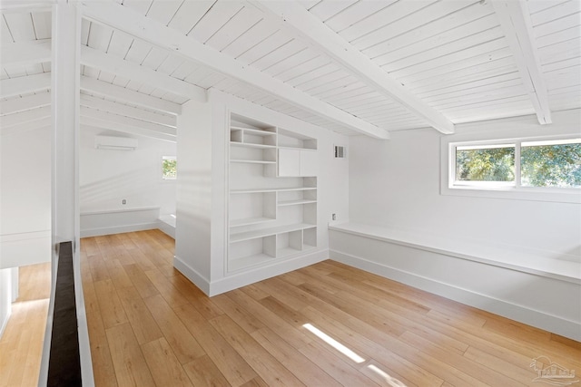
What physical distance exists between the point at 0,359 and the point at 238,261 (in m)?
2.59

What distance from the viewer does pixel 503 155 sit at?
2955 millimetres

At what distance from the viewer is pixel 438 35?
1590 millimetres

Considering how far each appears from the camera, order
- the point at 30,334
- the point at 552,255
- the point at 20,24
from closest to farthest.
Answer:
the point at 20,24, the point at 552,255, the point at 30,334

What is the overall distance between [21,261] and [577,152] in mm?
8269

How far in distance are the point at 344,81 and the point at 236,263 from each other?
240 cm

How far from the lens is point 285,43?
72.0 inches

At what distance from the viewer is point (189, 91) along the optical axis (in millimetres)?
2668

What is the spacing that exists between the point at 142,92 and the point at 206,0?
195cm

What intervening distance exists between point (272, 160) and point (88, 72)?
2169 millimetres

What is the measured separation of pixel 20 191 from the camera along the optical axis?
185 inches

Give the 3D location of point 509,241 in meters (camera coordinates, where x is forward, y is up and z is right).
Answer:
(2.82, -0.53, 2.43)

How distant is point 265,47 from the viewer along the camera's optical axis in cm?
188

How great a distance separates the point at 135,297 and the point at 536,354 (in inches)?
143

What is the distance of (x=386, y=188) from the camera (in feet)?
12.7

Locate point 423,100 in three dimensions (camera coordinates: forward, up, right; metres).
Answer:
(2.54, 0.93, 1.33)

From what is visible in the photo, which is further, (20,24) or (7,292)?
(7,292)

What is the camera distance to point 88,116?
403 centimetres

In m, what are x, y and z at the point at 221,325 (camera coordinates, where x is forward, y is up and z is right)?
(2.27, -1.18, -0.61)

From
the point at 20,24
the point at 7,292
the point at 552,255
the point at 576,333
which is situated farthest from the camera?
the point at 7,292

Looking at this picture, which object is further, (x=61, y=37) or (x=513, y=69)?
(x=513, y=69)

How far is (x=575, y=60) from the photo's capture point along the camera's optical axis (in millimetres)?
1684
